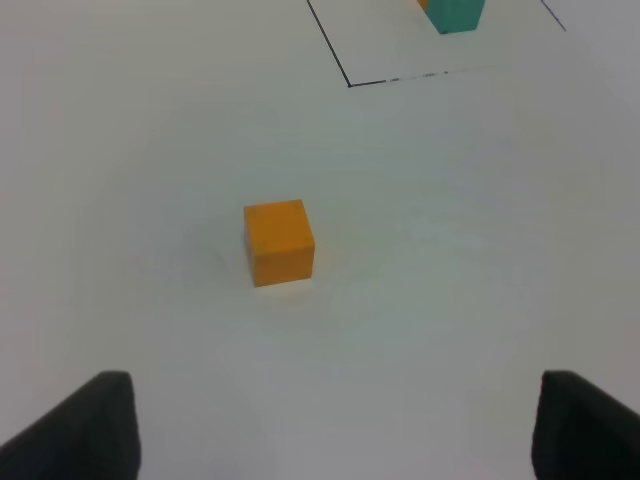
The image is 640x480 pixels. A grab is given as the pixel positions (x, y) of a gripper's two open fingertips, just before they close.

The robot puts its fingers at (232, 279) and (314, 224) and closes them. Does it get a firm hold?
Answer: Yes

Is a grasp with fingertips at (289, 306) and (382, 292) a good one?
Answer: No

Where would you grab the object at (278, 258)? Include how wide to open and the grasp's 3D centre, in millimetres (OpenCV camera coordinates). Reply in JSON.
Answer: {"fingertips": [[232, 258], [322, 245]], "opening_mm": 62, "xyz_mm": [-33, 6, 413]}

